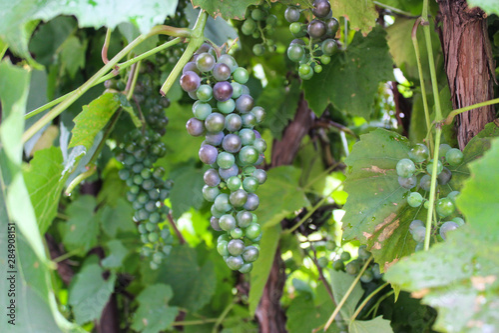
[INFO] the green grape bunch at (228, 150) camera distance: 43.2 cm
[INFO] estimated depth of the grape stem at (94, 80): 45.5 cm
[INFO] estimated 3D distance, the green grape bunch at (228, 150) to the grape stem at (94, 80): 12.0 cm
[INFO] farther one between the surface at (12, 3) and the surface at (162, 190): the surface at (162, 190)
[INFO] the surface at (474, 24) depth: 50.9 cm
